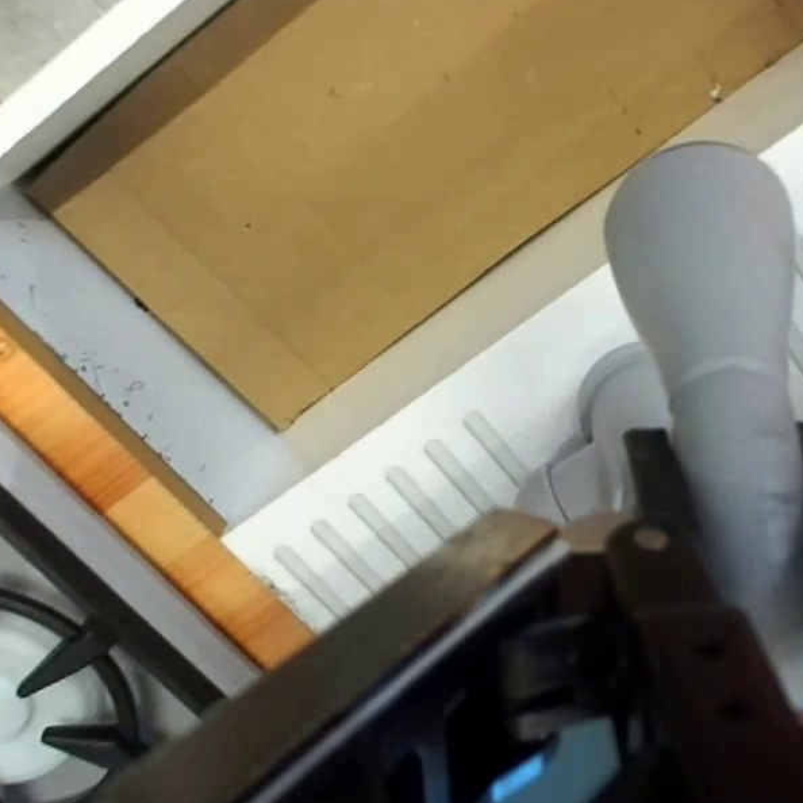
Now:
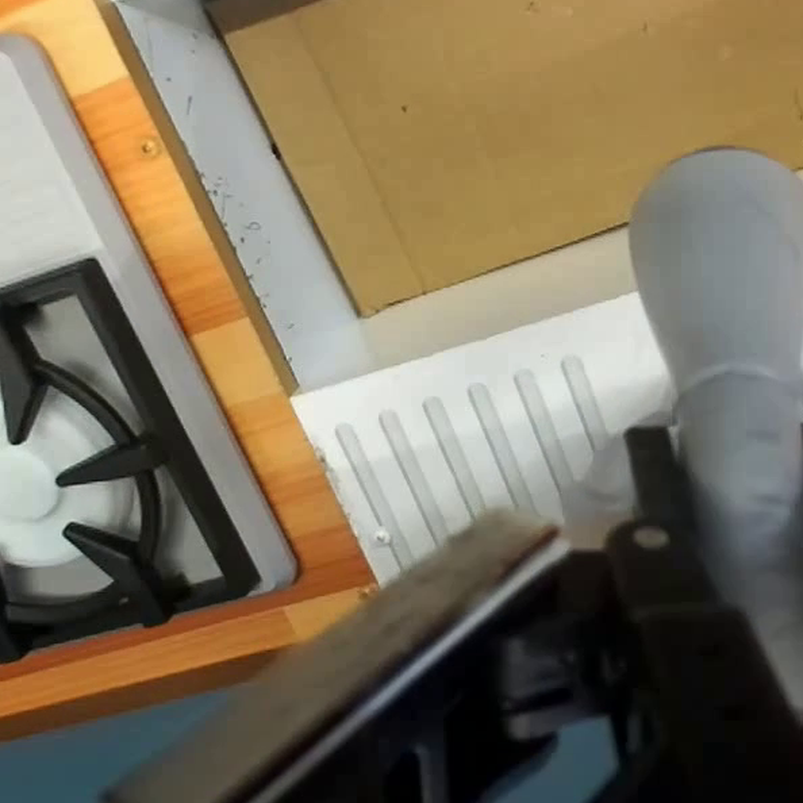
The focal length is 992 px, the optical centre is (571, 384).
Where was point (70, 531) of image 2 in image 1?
[49, 736]
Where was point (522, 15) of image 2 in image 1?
[327, 103]
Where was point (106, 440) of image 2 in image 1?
[52, 638]
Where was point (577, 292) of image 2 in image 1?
[460, 348]
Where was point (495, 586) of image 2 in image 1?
on the gripper
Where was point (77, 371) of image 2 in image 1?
[3, 582]
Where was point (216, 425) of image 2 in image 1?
[157, 587]
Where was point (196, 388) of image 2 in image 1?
[126, 559]
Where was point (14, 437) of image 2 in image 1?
out of view
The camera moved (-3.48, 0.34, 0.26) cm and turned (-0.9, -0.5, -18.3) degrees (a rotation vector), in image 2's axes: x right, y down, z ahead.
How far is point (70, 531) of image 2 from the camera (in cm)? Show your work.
In image 1: (49, 736)
Lens distortion: small
Corrected for the turn = (49, 736) rotated by (0.9, 0.5, 18.3) degrees = (-19, 539)
Parallax in x = -19 - 70 = -89 px
Pixels from centre = -19 - 571 = -590 px
Depth = (focal length * move right - pixels from centre * move ahead) / parallax = (992 * (-3.48) - (-590) * 0.26) / (-89) = (-3452.16 - (-153.4)) / (-89) = -3298.76 / (-89) = 37.1 cm
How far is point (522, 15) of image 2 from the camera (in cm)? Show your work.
In image 1: (327, 103)
Lens distortion: small
Corrected for the turn = (327, 103) rotated by (0.9, 0.5, 18.3) degrees = (438, 25)
Parallax in x = 438 - 522 = -84 px
Pixels from centre = 438 - 571 = -133 px
Depth = (focal length * move right - pixels from centre * move ahead) / parallax = (992 * (-3.48) - (-133) * 0.26) / (-84) = (-3452.16 - (-34.58)) / (-84) = -3417.58 / (-84) = 40.7 cm
